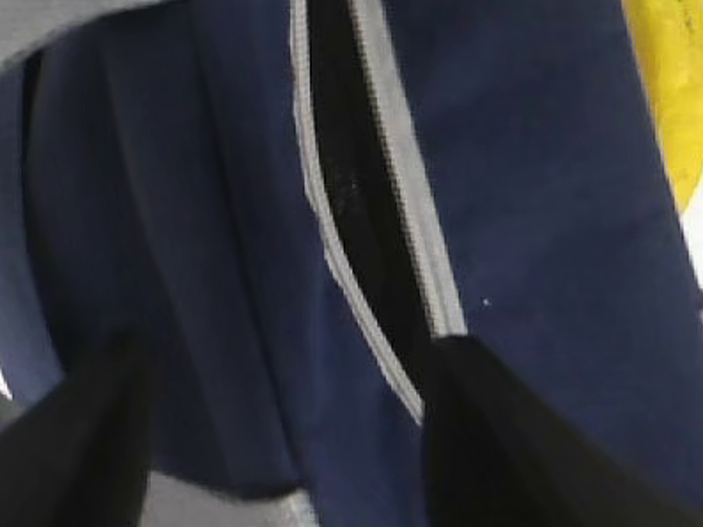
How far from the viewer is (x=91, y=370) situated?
0.10 m

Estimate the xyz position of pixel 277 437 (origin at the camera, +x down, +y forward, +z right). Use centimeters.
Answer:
(2.9, 14.7, -1.2)

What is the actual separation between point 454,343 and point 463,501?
21mm

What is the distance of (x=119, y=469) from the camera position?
0.324ft

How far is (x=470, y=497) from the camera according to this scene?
103 millimetres

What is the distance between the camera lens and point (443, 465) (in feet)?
0.37

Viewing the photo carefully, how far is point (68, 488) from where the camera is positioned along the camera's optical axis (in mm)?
77

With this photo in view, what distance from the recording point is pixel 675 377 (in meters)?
0.20

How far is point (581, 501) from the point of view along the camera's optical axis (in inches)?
3.22

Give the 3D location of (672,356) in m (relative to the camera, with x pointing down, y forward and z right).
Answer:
(0.019, 0.195, 0.068)

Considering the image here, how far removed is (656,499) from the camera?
3.31 inches

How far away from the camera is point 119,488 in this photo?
0.10 meters

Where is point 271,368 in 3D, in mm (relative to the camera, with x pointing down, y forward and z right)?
(17, 144, -13)

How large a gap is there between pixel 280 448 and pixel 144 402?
4.2 centimetres

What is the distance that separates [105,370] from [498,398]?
1.77 inches
